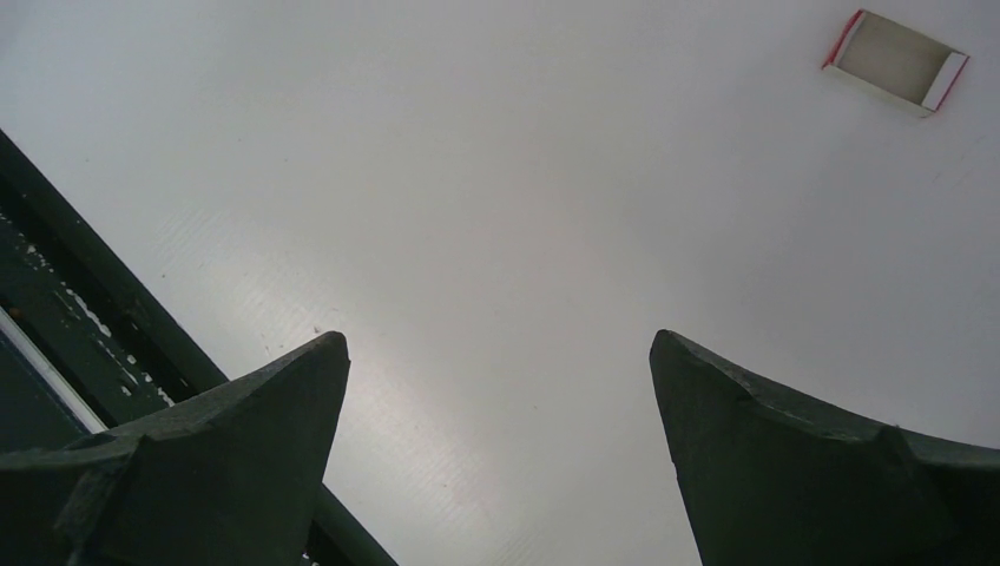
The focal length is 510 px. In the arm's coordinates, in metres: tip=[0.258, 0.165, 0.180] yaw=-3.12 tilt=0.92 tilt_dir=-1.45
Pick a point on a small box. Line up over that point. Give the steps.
Small box: at (887, 58)
Spot straight below the gripper: (537, 315)
Gap right in the picture: about 0.211 m
Gap up in the picture: about 0.154 m
Picture right, in the arm's axes = (cos(yaw), sin(yaw)) = (cos(-3.12), sin(-3.12)) = (-1.000, -0.022)
Picture up, in the arm's axes = (-sin(yaw), cos(yaw)) = (0.022, -1.000)
Move = gap right * picture right + gap up * picture up = 0.211 * (-1.000, -0.022) + 0.154 * (0.022, -1.000) = (-0.208, -0.159) m
New position = tip + move = (0.258, 0.165) + (-0.208, -0.159) = (0.050, 0.006) m
Distance to move = sqrt((-0.208)^2 + (-0.159)^2) = 0.262 m
Already lined up (within 0.02 m)? 0.262 >= 0.02, so no
